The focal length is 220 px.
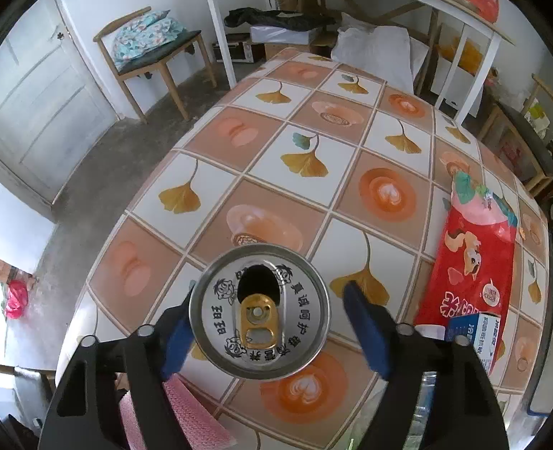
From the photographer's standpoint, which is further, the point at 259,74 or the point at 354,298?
the point at 259,74

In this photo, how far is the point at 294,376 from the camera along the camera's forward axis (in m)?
0.143

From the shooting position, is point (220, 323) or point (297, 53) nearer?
point (220, 323)

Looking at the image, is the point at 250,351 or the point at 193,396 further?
the point at 193,396

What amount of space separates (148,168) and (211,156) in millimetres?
875

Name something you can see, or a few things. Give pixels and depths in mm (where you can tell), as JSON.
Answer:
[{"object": "tiled ginkgo-print tablecloth", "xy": [304, 161], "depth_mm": 231}, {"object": "red snack bag", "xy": [468, 258]}, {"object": "wooden chair", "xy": [157, 54]}]

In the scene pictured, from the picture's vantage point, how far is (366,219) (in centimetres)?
19.8

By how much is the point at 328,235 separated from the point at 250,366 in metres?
0.140

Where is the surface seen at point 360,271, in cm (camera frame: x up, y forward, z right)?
(-3.9, 17.7, 7.3)

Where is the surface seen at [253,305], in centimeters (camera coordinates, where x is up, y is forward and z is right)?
(-3.3, 8.6, -0.9)

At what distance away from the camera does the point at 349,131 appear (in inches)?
9.89

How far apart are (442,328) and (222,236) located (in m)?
0.198

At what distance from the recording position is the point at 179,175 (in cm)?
22.8

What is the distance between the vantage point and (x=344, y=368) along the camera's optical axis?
0.142 m

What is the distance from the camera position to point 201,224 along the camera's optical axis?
20.2 cm

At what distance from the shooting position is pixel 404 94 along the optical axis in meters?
0.294

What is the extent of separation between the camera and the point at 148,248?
0.192 meters

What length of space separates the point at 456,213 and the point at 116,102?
1.717m
